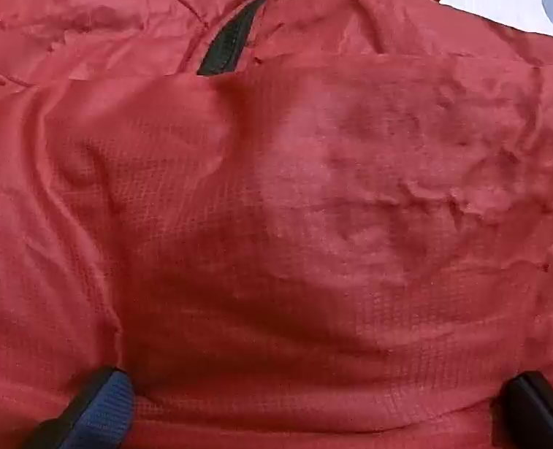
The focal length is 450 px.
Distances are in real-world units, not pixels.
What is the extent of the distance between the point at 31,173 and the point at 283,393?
86 mm

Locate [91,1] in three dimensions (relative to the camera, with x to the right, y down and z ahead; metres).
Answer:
(-0.085, -0.100, 0.173)

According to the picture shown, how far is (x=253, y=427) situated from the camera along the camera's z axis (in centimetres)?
9.0

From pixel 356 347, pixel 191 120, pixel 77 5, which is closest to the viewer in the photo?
pixel 356 347

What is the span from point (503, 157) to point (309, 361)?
0.07 m

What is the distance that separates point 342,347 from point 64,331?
2.63 inches

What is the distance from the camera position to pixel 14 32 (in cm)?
15.8

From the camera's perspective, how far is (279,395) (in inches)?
3.56

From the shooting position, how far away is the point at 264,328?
0.304 feet

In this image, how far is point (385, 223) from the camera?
0.313ft

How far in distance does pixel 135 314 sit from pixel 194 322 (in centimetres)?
1.6

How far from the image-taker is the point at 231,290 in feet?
0.31

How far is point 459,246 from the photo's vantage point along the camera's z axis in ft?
0.31

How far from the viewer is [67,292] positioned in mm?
102

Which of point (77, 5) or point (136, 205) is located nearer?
point (136, 205)

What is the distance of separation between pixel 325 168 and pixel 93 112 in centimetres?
6.7

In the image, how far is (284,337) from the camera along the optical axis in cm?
9.2

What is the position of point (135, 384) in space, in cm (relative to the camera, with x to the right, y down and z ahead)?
(-3.5, 3.8, 10.1)

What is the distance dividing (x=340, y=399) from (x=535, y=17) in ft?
1.35

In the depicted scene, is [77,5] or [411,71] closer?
[411,71]

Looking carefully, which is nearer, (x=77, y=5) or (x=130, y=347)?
(x=130, y=347)

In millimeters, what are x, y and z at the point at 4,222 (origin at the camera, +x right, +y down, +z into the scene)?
(-71, -1, 102)

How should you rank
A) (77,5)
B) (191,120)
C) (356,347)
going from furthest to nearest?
1. (77,5)
2. (191,120)
3. (356,347)
